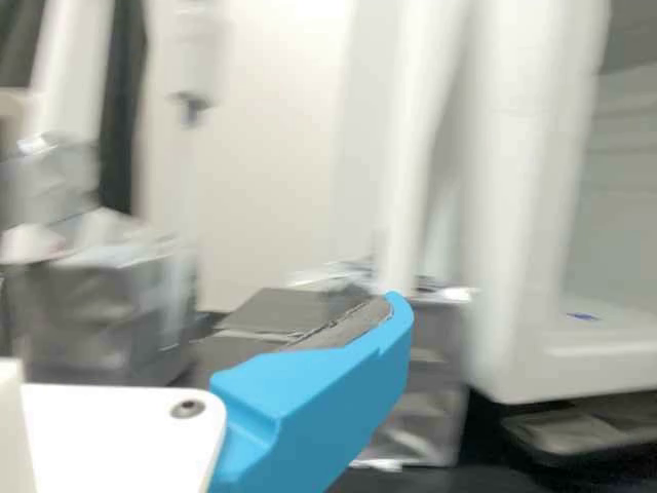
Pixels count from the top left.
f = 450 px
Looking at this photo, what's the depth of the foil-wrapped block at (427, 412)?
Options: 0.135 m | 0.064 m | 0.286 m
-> 0.286 m
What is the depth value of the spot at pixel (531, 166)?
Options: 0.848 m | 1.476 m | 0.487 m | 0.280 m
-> 0.280 m
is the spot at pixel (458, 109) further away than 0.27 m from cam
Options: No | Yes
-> Yes
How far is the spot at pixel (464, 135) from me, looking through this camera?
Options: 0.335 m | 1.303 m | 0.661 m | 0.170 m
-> 0.335 m
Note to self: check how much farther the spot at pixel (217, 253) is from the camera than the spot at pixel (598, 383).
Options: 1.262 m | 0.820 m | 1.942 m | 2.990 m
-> 0.820 m
